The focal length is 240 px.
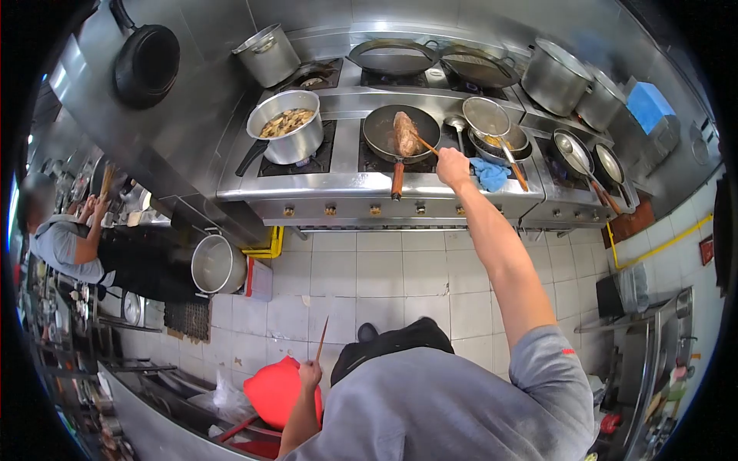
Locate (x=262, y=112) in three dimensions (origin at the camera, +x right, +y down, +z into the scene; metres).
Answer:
(-0.407, -0.449, 0.733)

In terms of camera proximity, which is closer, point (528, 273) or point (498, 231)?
point (528, 273)

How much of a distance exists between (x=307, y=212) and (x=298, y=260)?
0.40 m

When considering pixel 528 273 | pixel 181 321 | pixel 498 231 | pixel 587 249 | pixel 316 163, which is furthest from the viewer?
pixel 587 249

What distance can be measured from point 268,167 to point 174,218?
88.4 centimetres

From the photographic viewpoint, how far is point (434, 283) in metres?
1.45

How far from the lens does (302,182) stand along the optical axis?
997 millimetres

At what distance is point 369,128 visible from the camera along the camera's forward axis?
31.63 inches

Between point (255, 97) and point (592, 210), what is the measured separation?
1910mm

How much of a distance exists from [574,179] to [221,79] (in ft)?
5.57

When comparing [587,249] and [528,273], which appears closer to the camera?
[528,273]

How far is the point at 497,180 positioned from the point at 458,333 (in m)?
0.96

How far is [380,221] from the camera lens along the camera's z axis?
1423mm

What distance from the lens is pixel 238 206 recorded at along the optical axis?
105.7 cm

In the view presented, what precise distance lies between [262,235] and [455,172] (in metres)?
1.12

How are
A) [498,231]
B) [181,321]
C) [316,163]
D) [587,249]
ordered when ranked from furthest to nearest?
[587,249] → [181,321] → [316,163] → [498,231]

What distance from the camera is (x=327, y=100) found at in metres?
1.01

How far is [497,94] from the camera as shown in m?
0.90

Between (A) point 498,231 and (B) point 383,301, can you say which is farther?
(B) point 383,301

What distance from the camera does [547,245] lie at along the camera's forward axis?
1.43 metres

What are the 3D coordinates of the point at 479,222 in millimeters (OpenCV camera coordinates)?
(191, -17, 389)

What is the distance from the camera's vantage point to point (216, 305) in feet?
4.35

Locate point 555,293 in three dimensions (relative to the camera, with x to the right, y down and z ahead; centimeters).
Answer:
(138.7, 46.0, 134.0)
